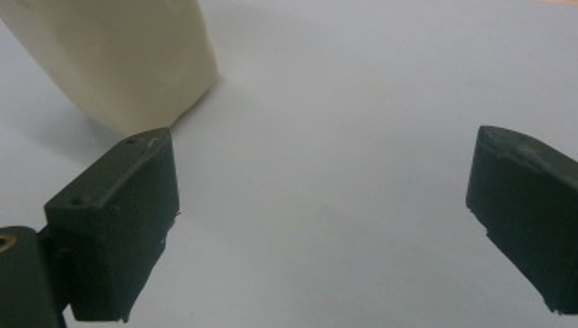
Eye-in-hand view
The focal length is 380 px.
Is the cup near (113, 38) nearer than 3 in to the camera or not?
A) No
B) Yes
A)
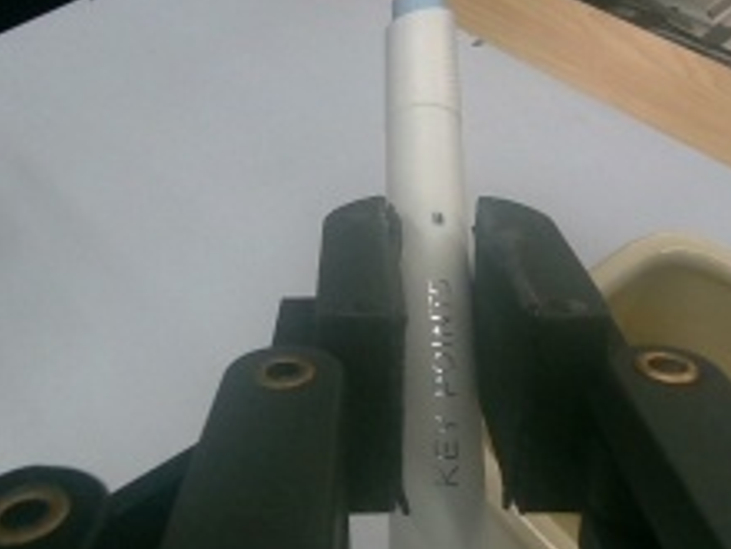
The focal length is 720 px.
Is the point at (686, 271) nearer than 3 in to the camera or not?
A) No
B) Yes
A)
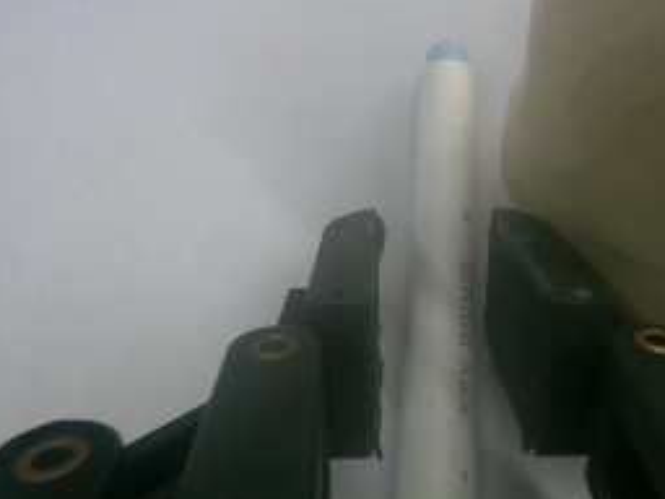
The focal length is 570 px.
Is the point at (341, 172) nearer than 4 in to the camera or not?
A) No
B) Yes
A)
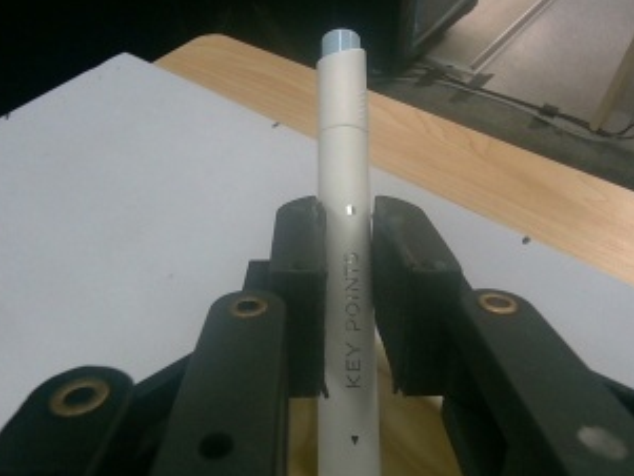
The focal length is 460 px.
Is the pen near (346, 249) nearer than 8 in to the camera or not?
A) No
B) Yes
B)
